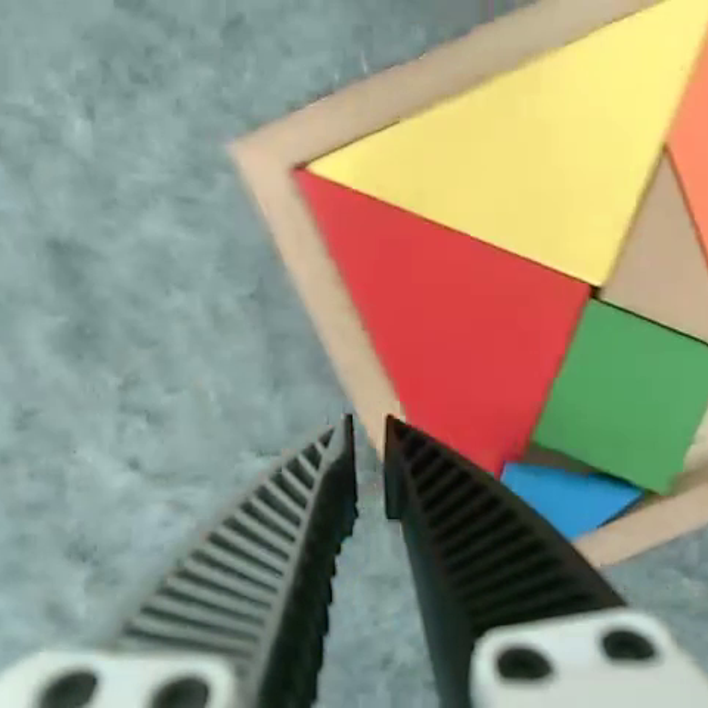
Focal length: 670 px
How far would I have to move to get from the yellow triangle seen at (542, 146) to the green square seen at (632, 388) in a straight line?
~5.5 cm.
What's the distance to the tan triangle seen at (667, 260) from the camera position?
~14.3 cm.
Can I get the width of the green square?
~3.4 cm.
Find the depth of the red triangle seen at (453, 325).
~14.3 cm.
